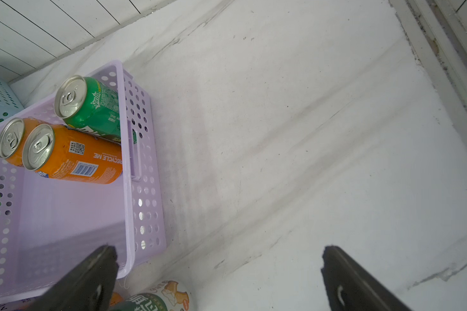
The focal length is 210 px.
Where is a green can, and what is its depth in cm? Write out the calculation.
Location: (86, 104)
Edge pixels: (84, 131), (99, 81)
Size in the image = sqrt((99 - 84)^2 + (131 - 81)^2) = 52 px
Real size: about 6.3 cm
Distance = focal length * real size / size in the image = 210 * 6.3 / 52 = 25.4 cm
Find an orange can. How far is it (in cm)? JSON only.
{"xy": [62, 153], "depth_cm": 25.8}
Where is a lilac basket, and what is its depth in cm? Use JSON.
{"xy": [52, 219], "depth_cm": 37.5}
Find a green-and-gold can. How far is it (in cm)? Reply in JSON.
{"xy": [164, 306], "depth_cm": 22.2}
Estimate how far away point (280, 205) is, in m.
0.26
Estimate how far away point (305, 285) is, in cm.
22.7
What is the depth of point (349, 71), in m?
0.27
